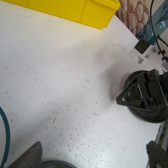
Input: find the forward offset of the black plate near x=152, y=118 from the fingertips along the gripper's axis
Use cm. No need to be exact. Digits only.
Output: 17
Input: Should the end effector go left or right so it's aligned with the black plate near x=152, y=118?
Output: right
